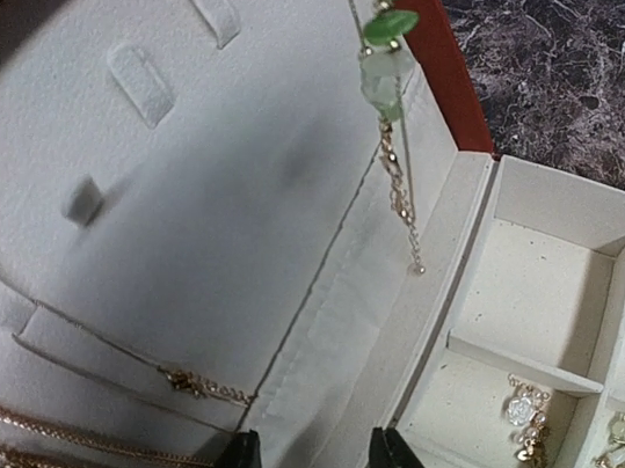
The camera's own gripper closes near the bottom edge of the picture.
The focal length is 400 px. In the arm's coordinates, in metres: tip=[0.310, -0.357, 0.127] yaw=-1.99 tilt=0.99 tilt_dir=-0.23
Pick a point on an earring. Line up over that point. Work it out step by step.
Earring: pixel (523, 411)
Going straight down, the gripper lands at: (355, 448)
Gap right in the image ≈ 0.076 m
Gap up in the image ≈ 0.008 m
Image right, in the arm's axes = (cos(yaw), sin(yaw)) = (cos(-1.99), sin(-1.99)) = (-0.407, -0.913)
Image up, in the arm's axes = (-sin(yaw), cos(yaw)) = (0.913, -0.407)
Move = gap right × image right + gap up × image up = 0.076 × (-0.407, -0.913) + 0.008 × (0.913, -0.407) = (-0.024, -0.073) m
Goal = tip + move = (0.310, -0.357) + (-0.024, -0.073) = (0.286, -0.430) m
Length of the move = √((-0.024)² + (-0.073)²) = 0.077 m
Lined up before the move (within 0.02 m)? 0.077 ≥ 0.02, so no
